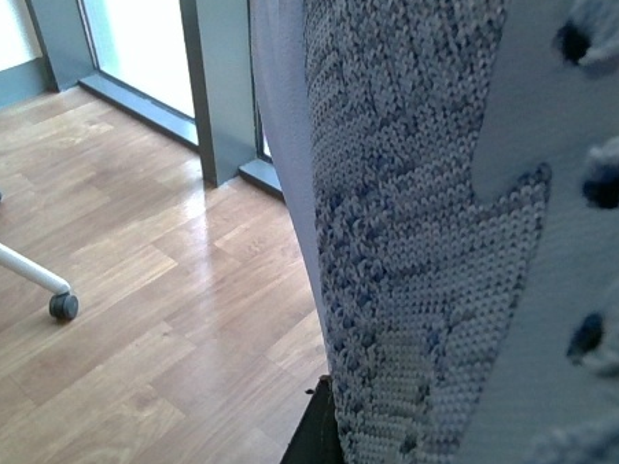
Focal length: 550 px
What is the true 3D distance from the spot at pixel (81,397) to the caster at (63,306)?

207 millimeters.

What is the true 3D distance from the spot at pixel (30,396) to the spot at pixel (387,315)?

1001 millimeters.

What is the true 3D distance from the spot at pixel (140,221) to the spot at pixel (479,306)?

1307 millimeters.

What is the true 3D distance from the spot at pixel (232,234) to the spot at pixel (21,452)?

622 millimeters.

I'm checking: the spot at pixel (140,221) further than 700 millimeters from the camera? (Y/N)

Y.

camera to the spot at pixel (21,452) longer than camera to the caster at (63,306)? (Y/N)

N.

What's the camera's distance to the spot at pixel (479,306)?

62 millimeters.

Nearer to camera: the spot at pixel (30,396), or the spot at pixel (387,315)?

The spot at pixel (387,315).

